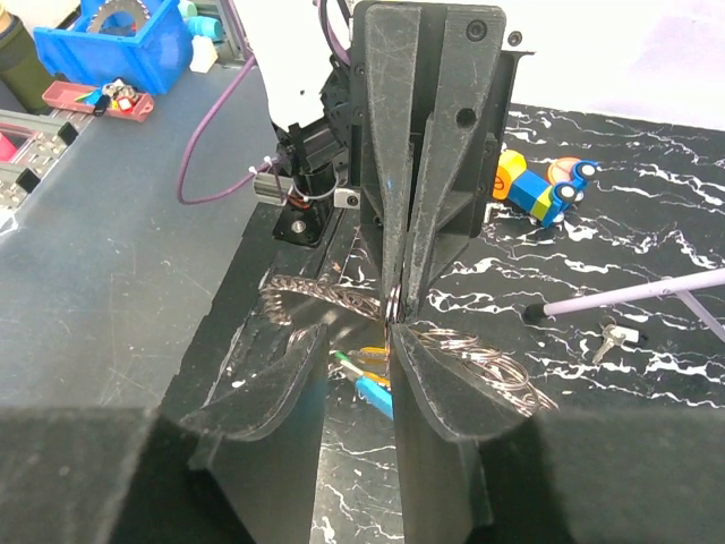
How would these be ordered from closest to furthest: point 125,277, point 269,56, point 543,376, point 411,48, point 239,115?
1. point 411,48
2. point 269,56
3. point 543,376
4. point 125,277
5. point 239,115

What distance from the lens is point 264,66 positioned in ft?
1.535

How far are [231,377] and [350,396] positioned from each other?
5.73 inches

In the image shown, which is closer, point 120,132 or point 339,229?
point 339,229

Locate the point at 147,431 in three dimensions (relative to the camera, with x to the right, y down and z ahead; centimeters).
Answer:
(-1.6, 1.2, 3.3)

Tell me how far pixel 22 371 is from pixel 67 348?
0.058m

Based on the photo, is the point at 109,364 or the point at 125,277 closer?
the point at 109,364

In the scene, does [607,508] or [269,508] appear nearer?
[607,508]

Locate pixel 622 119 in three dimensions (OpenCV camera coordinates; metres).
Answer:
(0.403, -0.244, 0.683)

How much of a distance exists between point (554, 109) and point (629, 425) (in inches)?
30.80

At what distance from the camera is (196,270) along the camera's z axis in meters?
0.608

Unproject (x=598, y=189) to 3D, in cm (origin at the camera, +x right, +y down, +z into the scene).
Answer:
(33.2, -12.2, 62.2)

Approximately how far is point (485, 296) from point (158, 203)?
19.67 inches

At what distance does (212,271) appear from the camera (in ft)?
1.986

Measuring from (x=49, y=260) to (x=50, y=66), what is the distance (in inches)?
16.20

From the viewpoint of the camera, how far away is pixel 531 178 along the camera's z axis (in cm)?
58.0

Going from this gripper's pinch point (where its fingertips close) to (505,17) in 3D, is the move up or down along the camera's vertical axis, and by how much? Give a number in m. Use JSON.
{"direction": "up", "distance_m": 0.116}

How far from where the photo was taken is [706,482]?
30 mm

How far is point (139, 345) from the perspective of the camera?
560 millimetres

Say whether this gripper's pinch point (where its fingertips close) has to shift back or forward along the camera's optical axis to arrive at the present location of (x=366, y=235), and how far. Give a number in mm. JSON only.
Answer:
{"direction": "forward", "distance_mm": 64}

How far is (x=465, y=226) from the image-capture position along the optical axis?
21.1 cm

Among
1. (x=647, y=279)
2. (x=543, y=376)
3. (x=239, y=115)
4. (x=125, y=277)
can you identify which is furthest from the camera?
(x=239, y=115)

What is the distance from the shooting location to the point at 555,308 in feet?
1.633

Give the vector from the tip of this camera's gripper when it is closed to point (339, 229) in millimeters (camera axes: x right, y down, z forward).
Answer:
(-32, -86, 479)

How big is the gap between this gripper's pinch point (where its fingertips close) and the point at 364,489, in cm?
36.9

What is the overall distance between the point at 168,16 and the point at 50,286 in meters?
0.491

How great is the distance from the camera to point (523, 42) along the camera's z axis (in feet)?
0.589
